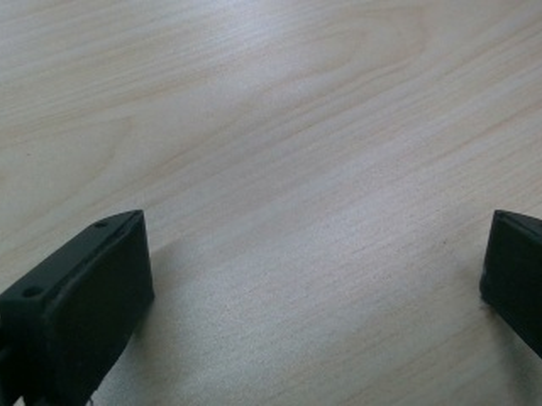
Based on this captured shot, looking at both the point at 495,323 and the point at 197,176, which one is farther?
the point at 197,176

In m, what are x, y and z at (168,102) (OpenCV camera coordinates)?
(-0.037, -0.037, 0.134)

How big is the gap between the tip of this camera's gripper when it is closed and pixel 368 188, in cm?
2.3

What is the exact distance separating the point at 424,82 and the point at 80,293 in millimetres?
131

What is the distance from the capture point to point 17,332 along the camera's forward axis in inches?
2.27

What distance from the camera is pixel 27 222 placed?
4.48 inches

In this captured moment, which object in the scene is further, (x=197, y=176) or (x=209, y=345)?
(x=197, y=176)

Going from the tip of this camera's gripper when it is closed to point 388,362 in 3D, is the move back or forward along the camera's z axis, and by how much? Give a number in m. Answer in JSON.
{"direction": "back", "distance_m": 0.020}

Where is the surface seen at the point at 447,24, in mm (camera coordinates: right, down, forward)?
(74, -74, 151)

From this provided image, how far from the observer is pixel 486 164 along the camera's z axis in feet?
0.39

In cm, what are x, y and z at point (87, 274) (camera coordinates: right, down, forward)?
(-3.3, 1.3, 6.7)

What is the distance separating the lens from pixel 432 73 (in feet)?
0.45

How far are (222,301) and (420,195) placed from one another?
6.9cm

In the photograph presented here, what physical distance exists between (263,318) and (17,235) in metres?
0.08

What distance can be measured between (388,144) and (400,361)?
2.68 inches

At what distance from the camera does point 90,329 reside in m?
0.07

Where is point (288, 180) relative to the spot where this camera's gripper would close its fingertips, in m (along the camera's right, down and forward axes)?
(-0.006, -0.015, 0.005)

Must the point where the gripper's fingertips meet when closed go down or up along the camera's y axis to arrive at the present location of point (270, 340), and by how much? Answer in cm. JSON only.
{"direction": "down", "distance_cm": 2.9}

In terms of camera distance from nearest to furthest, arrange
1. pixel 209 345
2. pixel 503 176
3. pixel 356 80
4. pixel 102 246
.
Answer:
pixel 102 246 < pixel 209 345 < pixel 503 176 < pixel 356 80

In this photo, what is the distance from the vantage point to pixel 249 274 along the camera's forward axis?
0.343ft

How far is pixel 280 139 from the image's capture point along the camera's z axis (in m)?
0.13

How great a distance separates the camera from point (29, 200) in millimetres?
117

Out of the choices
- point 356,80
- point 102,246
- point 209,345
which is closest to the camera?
point 102,246

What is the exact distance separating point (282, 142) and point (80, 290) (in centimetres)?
7.9

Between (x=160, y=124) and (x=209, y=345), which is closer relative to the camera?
(x=209, y=345)

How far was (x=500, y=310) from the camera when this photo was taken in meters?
0.09

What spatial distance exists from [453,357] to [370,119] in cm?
7.9
